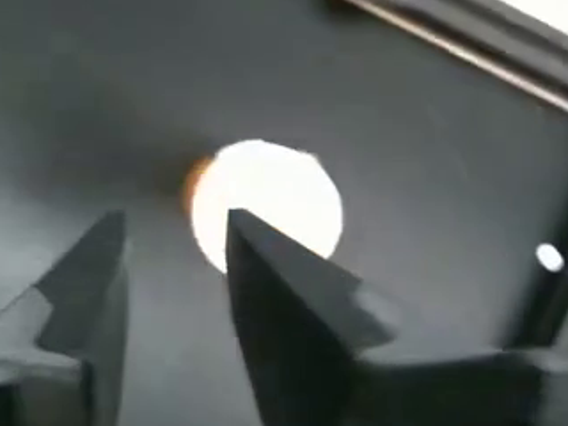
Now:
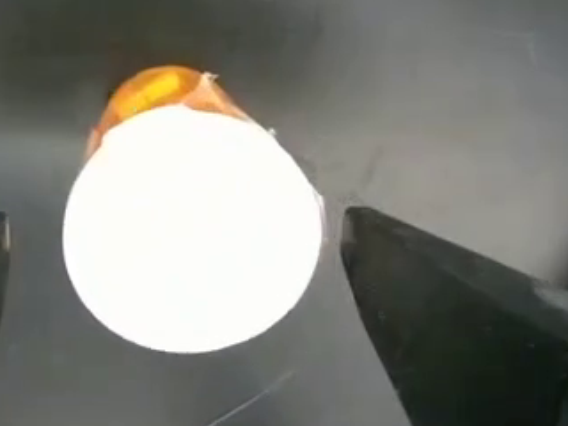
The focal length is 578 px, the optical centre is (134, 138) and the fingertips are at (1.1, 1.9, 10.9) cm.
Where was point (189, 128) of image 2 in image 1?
[273, 159]
